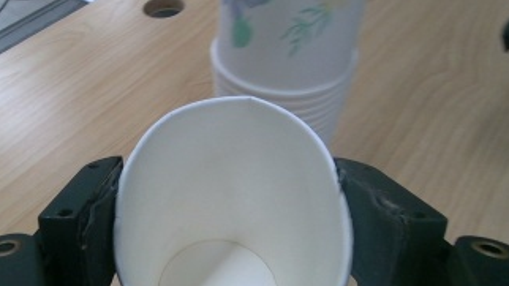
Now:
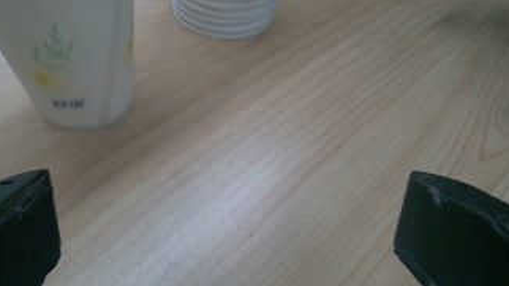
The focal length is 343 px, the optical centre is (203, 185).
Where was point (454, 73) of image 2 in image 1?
out of view
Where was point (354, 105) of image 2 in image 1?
hidden
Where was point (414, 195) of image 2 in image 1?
on the gripper
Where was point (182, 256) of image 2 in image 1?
out of view
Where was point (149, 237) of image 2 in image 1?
out of view
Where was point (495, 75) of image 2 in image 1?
out of view
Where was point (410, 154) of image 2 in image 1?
out of view
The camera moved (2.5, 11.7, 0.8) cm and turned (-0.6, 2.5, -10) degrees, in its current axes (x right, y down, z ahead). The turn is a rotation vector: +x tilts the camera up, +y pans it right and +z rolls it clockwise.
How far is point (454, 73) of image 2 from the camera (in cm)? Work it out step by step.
In image 1: out of view, so can't triangulate
Depth by eye ≈ 22.6 cm
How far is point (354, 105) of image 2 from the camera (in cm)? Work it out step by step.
In image 1: hidden, so can't triangulate
Depth by eye ≈ 20.1 cm
